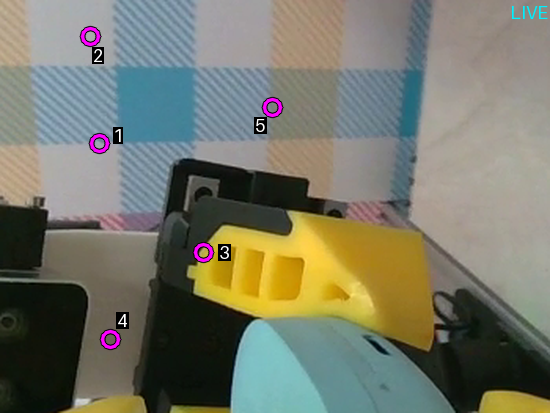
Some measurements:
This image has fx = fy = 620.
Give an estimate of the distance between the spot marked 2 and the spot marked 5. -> 21.9 cm
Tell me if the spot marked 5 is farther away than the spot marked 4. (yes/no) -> Yes
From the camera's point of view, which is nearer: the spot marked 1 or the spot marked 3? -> The spot marked 3
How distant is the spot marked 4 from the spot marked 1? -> 55.4 cm
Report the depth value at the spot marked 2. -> 66.6 cm
